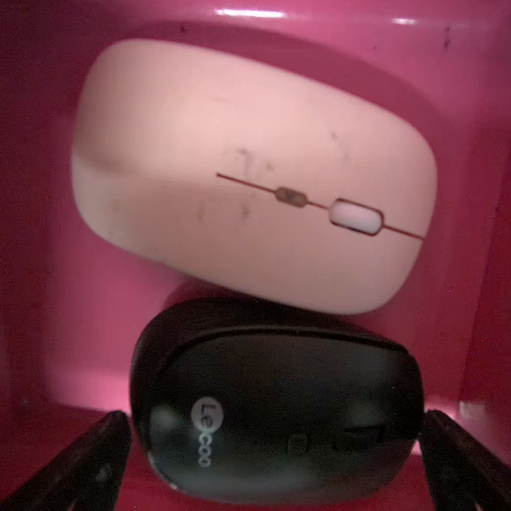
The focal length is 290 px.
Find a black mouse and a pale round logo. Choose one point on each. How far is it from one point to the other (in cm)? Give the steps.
Black mouse: at (277, 399), depth ≈ 8.4 cm
Pale round logo: at (208, 412), depth ≈ 8.2 cm
Gap in the image plane ≈ 2.0 cm
Depth gap = 8.4 - 8.2 = 0.2 cm
Total distance = √(gap in the image plane² + depth gap²) = √(2.0² + 0.2²) = 2.0 cm
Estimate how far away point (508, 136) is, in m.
0.094
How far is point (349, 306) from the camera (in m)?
0.087
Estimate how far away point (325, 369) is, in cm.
8.6
